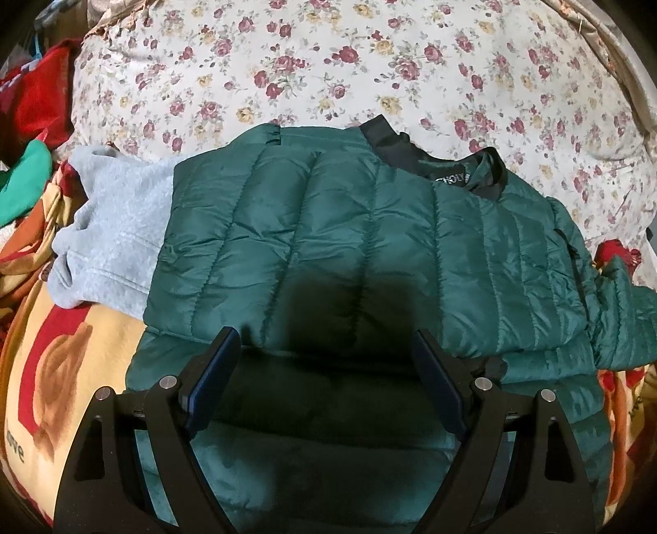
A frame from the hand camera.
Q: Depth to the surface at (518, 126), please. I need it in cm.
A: 24.0 centimeters
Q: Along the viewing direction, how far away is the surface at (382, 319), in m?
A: 0.142 meters
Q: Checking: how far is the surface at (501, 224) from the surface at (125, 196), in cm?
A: 40.0 centimeters
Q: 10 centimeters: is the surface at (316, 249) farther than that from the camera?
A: yep
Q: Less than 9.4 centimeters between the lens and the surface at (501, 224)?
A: nope
